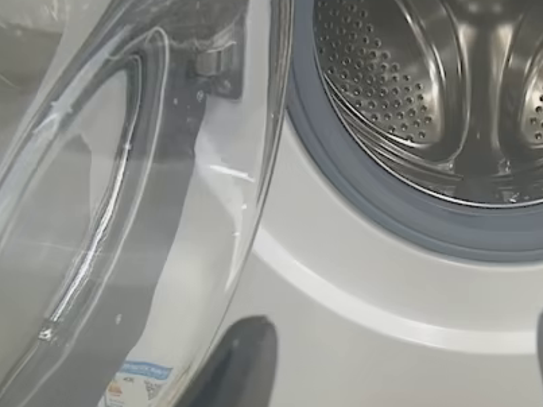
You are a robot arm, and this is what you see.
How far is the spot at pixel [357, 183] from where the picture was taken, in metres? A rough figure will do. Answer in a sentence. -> From the lens, the spot at pixel [357, 183] is about 0.50m away.
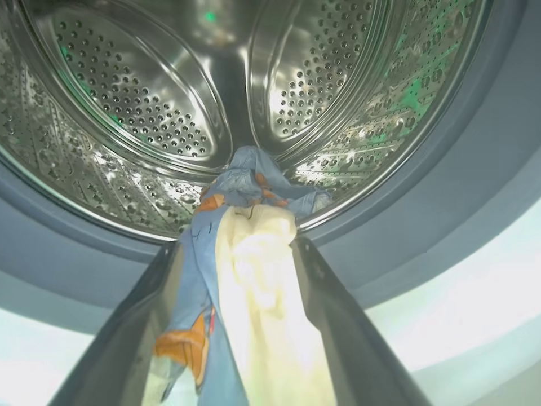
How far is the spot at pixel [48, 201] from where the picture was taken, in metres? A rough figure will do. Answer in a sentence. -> From the lens, the spot at pixel [48, 201] is about 0.17m away.
